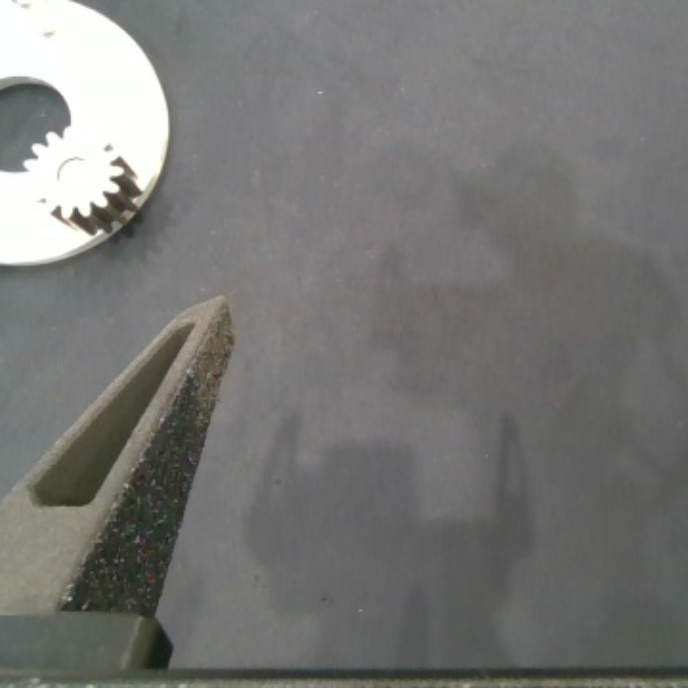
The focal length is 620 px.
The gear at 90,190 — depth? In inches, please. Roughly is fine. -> ~11 inches
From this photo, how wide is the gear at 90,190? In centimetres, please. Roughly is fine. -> ~5 centimetres
